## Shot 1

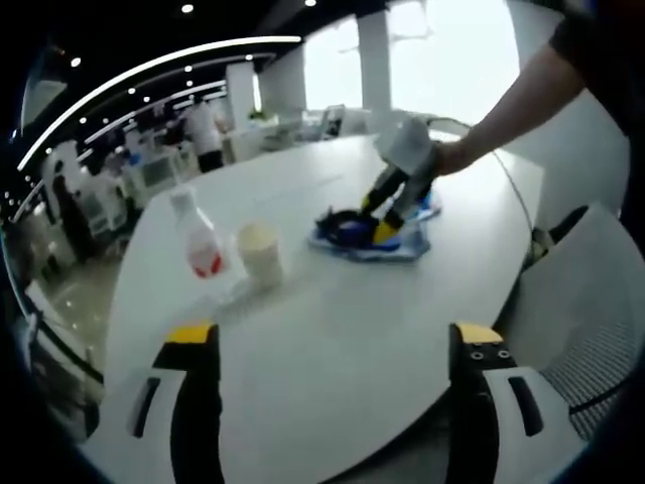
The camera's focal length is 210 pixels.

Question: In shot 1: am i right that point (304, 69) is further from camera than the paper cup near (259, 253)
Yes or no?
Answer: Yes

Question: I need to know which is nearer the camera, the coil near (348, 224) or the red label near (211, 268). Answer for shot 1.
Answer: The red label

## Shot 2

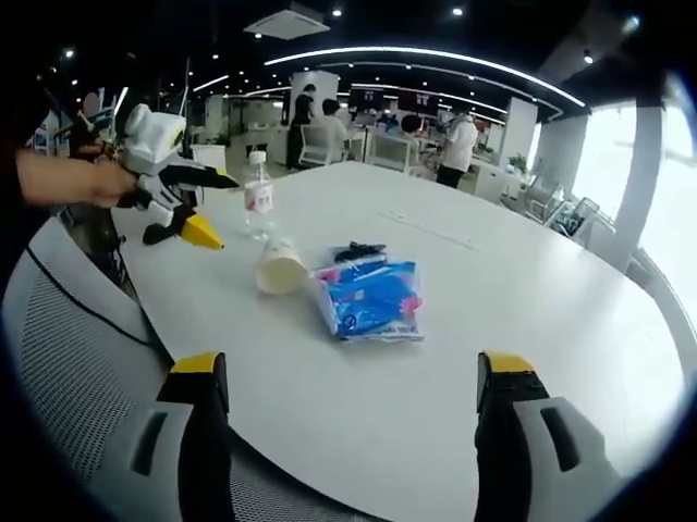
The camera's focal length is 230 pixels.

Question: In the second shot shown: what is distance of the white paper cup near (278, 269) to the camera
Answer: About 0.310 m

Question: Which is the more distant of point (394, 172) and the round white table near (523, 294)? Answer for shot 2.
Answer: Point (394, 172)

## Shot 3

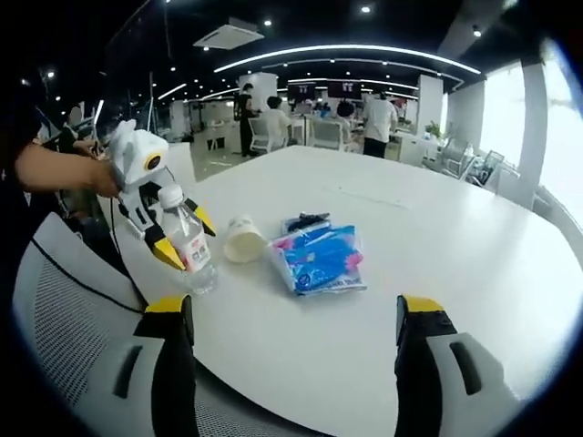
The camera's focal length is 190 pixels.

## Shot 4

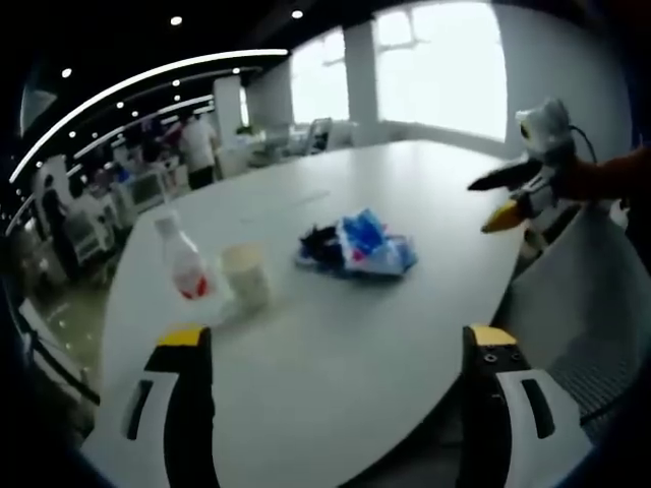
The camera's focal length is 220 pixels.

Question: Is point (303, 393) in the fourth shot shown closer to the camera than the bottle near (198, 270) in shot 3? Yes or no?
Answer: Yes

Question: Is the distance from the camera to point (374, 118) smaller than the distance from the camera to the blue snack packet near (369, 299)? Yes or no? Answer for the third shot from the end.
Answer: No

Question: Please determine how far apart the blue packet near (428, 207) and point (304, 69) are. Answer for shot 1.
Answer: About 4.619 m

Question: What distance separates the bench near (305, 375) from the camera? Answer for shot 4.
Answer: About 0.210 m

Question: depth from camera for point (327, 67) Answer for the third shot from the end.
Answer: About 4.363 m

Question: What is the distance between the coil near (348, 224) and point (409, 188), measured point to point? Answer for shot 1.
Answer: About 0.141 m

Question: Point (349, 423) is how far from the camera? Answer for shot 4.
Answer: About 0.159 m

